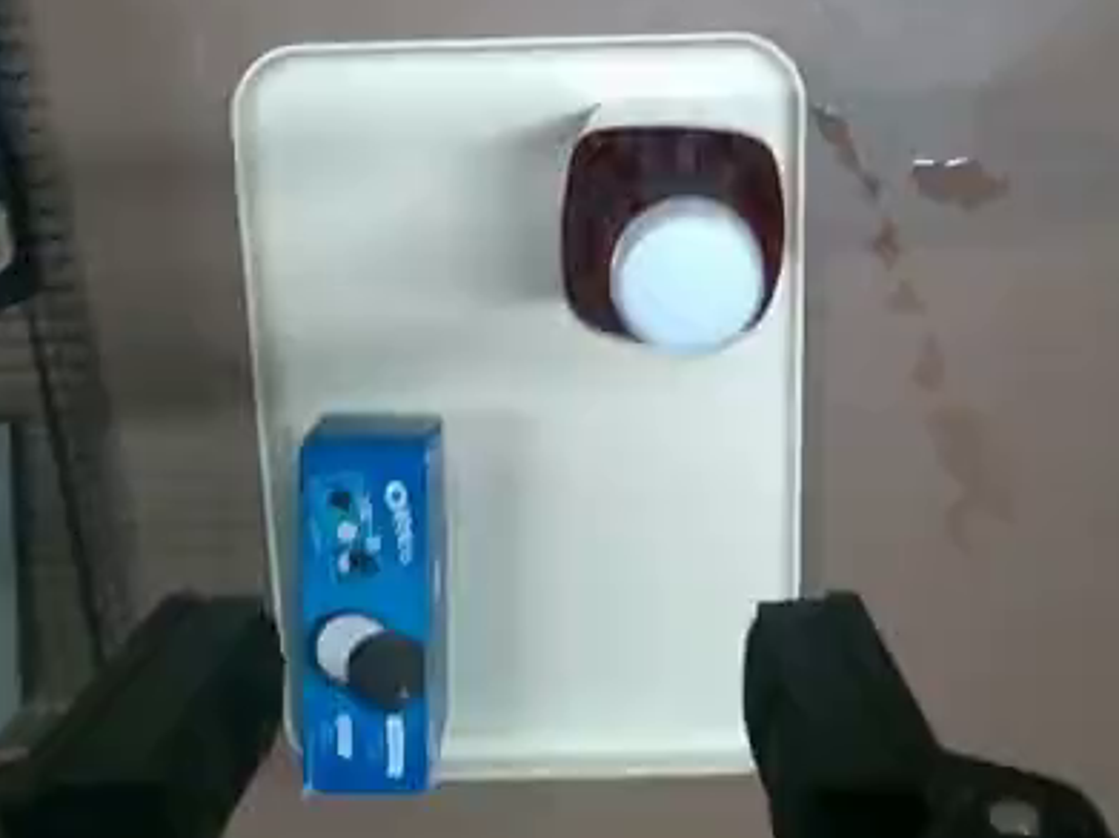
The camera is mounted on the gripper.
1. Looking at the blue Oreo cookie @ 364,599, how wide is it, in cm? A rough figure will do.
Best guess: 6 cm.
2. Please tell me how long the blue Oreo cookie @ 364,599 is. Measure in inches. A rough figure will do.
It's 7 in long.
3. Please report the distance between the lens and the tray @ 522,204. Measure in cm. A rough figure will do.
I'd estimate 54 cm.
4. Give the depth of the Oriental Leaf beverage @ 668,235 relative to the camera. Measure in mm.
287 mm, roughly.
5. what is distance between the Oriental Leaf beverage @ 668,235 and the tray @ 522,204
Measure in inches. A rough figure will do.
Roughly 10 in in a straight line.
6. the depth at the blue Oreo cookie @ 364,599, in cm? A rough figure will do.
That's 51 cm.
